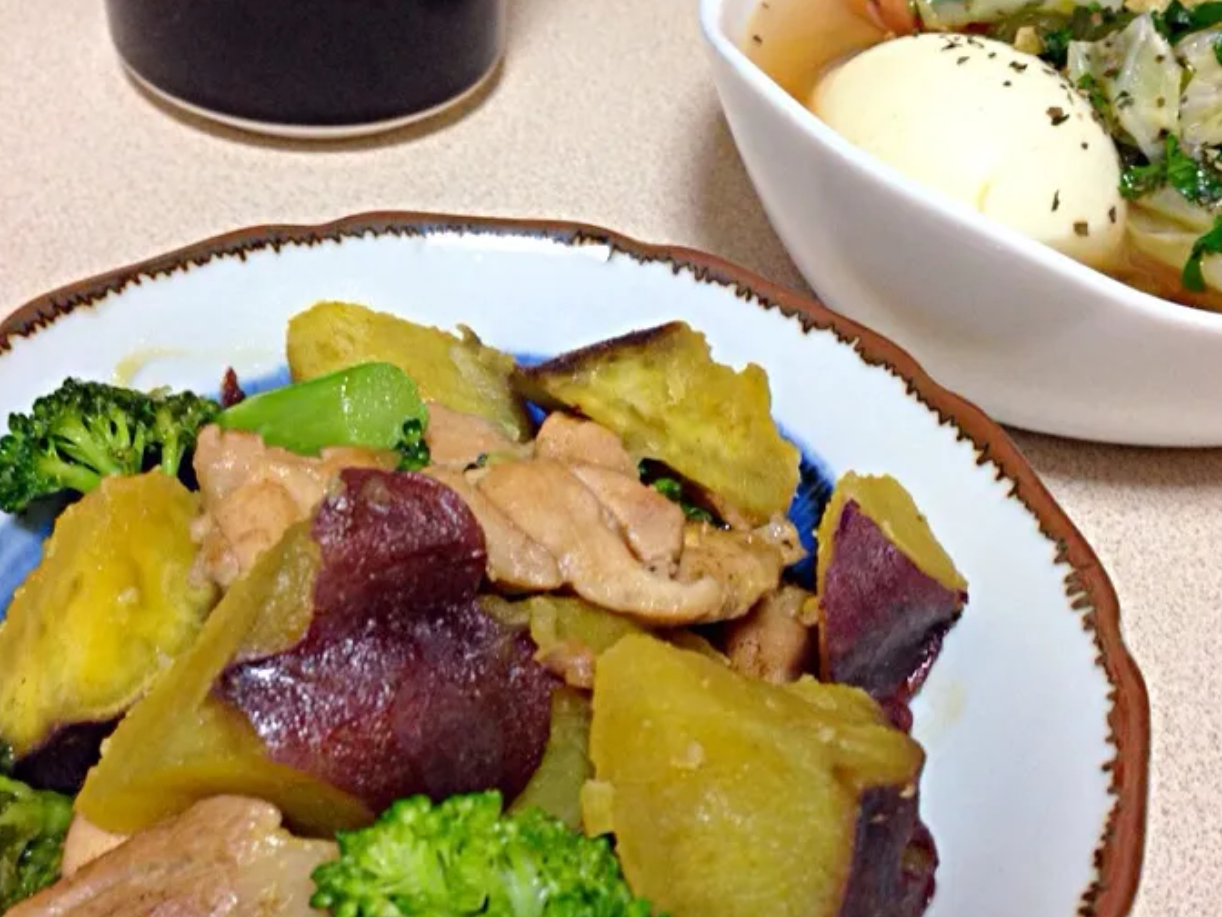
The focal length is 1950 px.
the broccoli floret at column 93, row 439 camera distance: 272mm
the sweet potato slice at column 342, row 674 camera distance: 240mm
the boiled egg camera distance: 326mm
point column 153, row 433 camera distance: 280mm
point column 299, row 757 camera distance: 239mm
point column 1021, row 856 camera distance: 256mm
